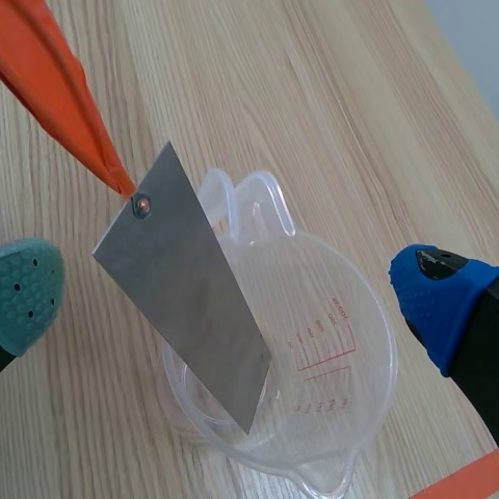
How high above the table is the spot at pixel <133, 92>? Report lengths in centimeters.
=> 0.0 centimeters
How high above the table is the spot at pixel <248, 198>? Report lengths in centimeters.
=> 7.7 centimeters
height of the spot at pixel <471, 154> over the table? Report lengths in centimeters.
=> 0.0 centimeters
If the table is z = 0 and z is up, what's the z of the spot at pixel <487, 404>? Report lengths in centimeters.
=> 15.9 centimeters
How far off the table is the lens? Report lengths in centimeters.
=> 22.4 centimeters
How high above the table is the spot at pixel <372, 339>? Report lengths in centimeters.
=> 8.0 centimeters
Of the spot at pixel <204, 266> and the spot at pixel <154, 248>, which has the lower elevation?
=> The spot at pixel <204, 266>
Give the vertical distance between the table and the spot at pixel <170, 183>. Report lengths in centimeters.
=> 12.1 centimeters
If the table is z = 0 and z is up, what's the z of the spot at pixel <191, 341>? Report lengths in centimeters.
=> 8.1 centimeters
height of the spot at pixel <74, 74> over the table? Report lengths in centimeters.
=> 15.3 centimeters
